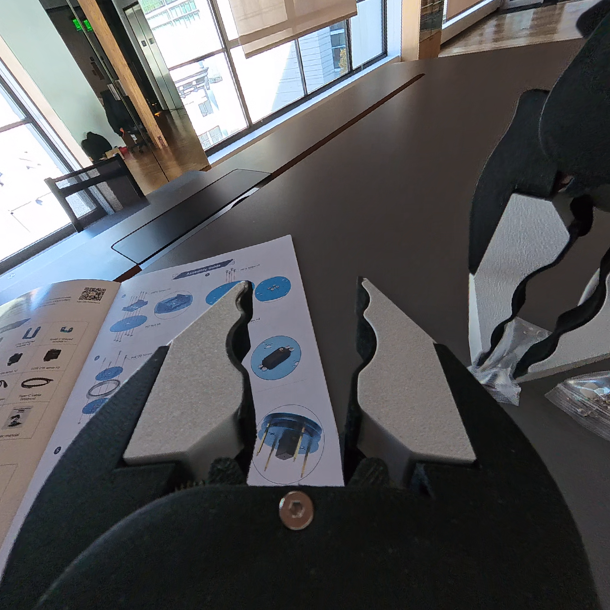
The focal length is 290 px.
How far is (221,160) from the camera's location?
10.768 feet

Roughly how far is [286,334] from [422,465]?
181 mm

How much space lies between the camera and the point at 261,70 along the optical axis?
377.8 centimetres

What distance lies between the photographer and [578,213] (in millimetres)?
116

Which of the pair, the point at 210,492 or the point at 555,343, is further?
the point at 555,343

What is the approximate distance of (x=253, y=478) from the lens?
6.59 inches

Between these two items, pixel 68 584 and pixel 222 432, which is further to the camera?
pixel 222 432

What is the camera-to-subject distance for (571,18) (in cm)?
435.6

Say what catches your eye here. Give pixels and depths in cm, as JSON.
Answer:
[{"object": "open booklet", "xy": [53, 355], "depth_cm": 26.1}]

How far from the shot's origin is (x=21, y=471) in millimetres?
195

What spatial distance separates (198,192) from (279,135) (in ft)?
0.82

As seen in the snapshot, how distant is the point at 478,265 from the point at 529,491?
0.11m

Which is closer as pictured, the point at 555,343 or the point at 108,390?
the point at 555,343

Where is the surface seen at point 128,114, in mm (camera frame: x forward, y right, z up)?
(2329, -1412, 1516)

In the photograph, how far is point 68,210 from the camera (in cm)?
172.8

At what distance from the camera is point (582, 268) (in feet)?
0.71

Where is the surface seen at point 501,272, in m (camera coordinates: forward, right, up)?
(0.132, 0.089, 0.014)

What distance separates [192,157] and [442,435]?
3329 millimetres
